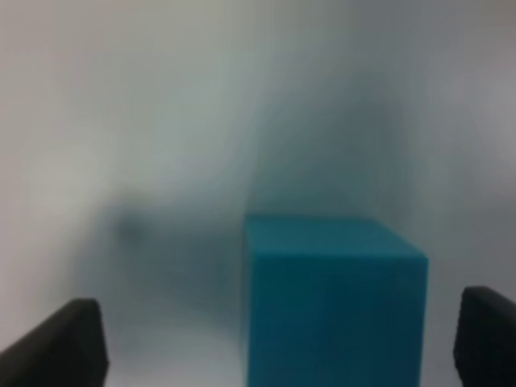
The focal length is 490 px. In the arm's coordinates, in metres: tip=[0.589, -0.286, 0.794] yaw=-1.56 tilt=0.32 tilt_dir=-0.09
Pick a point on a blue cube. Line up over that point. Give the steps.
Blue cube: pixel (334, 297)
Where the gripper would land: (269, 316)
Offset right in the image ≈ 0.014 m
Offset up in the image ≈ 0.007 m
Image right, in the arm's axes = (cos(yaw), sin(yaw)) = (cos(-1.56), sin(-1.56)) = (0.011, -1.000)
Image up, in the arm's axes = (-sin(yaw), cos(yaw)) = (1.000, 0.011)
Move = offset right × image right + offset up × image up = 0.014 × (0.011, -1.000) + 0.007 × (1.000, 0.011) = (0.007, -0.014) m
Goal = tip + move = (0.589, -0.286) + (0.007, -0.014) = (0.596, -0.300) m
Distance to move = √(0.007² + (-0.014)²) = 0.016 m
Lined up before moving (within 0.02 m)? 0.016 < 0.02, so yes
